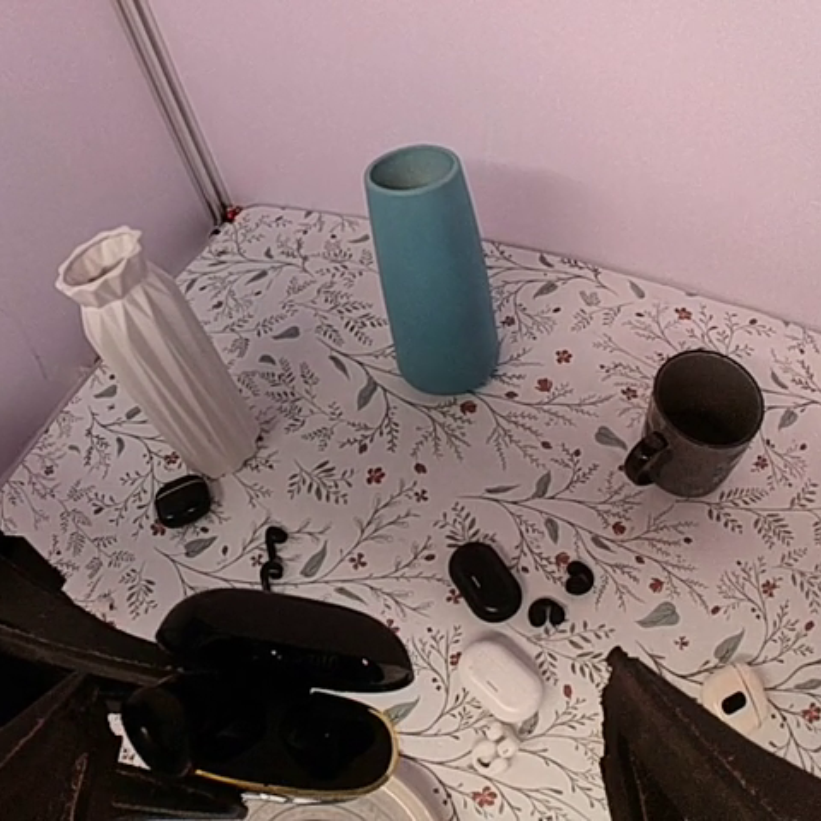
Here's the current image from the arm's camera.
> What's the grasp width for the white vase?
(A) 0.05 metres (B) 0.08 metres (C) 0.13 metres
(B)
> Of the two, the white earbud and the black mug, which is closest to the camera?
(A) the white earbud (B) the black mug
(A)
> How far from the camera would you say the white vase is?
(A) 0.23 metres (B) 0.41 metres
(B)
